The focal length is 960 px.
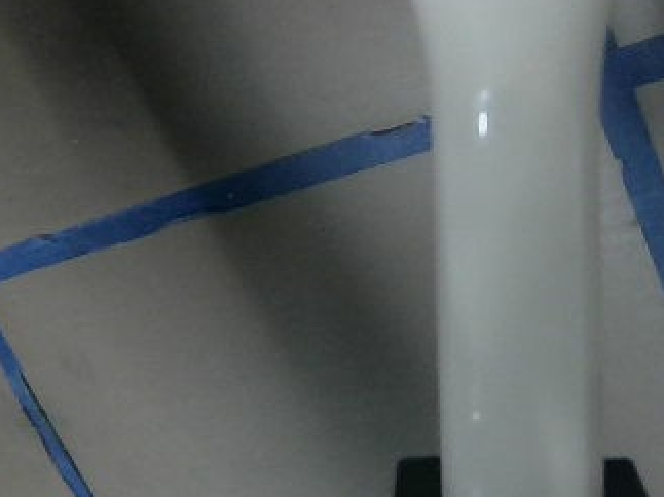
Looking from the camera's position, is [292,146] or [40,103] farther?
[40,103]

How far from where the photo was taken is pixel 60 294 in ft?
1.063

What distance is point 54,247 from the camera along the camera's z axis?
0.315 m

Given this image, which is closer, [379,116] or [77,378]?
[379,116]

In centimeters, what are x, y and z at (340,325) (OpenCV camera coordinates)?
(0.3, 2.2, 27.7)

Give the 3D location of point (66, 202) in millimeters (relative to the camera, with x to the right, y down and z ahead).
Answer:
(-81, -15, 303)

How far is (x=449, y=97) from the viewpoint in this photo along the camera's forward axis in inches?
5.34

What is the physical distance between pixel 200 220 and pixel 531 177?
0.165 m

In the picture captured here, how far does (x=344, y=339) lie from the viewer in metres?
0.278

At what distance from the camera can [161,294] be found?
303 millimetres

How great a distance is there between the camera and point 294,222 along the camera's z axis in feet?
0.877

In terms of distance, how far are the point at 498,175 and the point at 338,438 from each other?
180 millimetres

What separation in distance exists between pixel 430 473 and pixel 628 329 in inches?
4.04

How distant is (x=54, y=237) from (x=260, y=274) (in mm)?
74

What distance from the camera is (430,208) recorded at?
0.805 ft

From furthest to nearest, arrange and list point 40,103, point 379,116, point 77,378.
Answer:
point 77,378 > point 40,103 > point 379,116

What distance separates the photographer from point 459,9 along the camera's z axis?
0.432 feet

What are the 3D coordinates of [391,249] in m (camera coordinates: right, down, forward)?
(0.016, 0.000, 0.256)

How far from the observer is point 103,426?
344 millimetres

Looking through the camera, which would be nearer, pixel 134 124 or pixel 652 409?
pixel 652 409

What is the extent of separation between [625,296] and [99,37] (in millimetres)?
158

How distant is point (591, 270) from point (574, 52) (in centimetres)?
3.1

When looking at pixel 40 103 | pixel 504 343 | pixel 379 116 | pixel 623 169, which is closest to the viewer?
pixel 504 343
